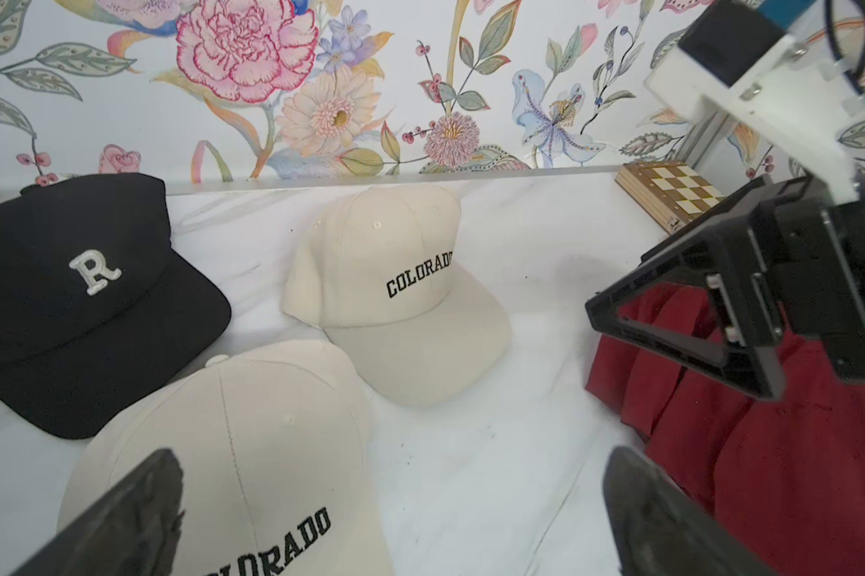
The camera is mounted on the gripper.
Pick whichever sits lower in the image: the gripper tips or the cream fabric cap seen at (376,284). In the image, the gripper tips appear lower than the cream fabric cap seen at (376,284).
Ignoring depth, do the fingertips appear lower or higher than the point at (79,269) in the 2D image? In the 2D image, the fingertips appear lower than the point at (79,269).
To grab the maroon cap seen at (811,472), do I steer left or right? I'm going with right.
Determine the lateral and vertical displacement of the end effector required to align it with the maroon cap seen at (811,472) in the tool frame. You'd move 273 mm to the right and 172 mm down.
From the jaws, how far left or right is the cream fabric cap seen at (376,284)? Close to 16 mm to the left.
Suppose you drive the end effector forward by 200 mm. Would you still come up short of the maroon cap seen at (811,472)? nope
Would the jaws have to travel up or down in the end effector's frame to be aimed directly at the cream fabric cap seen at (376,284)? It's down in the gripper's frame.
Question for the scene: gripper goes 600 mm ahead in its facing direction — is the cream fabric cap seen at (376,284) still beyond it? nope
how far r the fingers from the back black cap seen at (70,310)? approx 361 mm
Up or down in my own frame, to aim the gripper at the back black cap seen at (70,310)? It's down in the gripper's frame.
